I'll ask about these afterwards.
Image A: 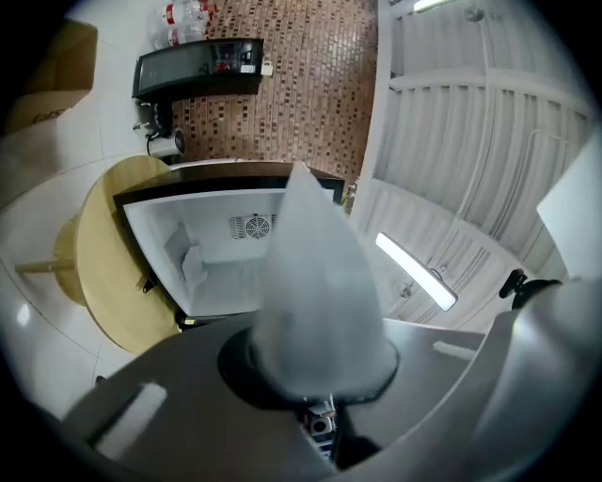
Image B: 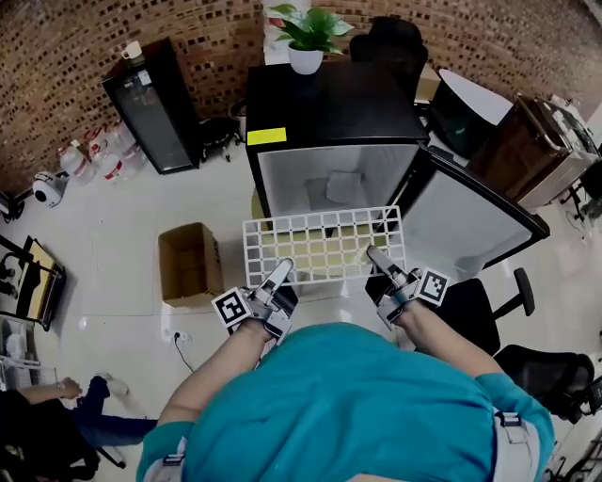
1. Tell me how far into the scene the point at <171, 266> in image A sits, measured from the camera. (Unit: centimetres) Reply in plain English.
Close to 26.1 cm.
